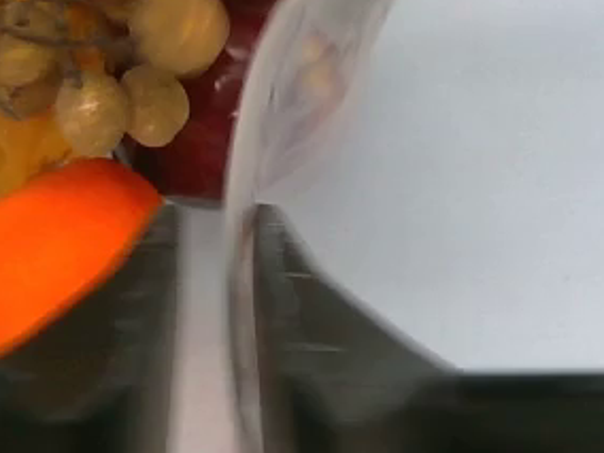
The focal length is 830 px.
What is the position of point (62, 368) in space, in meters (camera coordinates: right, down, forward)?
(-0.023, 0.013, 0.080)

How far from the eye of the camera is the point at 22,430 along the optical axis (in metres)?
0.039

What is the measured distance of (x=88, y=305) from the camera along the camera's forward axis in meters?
0.098

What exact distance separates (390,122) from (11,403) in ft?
0.980

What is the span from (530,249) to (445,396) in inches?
11.67

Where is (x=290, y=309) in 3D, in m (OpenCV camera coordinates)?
(-0.002, 0.009, 0.099)

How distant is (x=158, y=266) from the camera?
0.114 meters

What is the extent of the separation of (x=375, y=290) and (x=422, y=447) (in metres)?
0.305

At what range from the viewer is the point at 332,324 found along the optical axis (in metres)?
0.095

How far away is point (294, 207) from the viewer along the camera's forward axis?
0.341m

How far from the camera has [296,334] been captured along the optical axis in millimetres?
91

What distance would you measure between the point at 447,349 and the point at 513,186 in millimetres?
68

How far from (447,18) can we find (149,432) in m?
0.281

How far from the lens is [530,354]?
1.075ft

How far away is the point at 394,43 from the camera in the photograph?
32.3 centimetres

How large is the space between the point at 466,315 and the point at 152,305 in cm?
24.6

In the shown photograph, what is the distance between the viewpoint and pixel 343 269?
340 millimetres

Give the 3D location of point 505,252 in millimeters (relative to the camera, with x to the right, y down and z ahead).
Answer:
(75, 8, 325)
